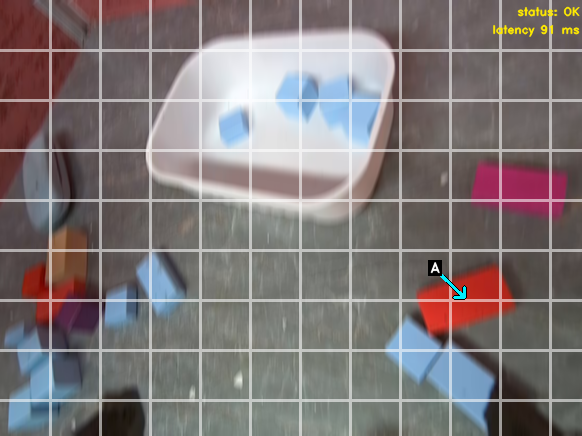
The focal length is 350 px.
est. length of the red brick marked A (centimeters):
6.1
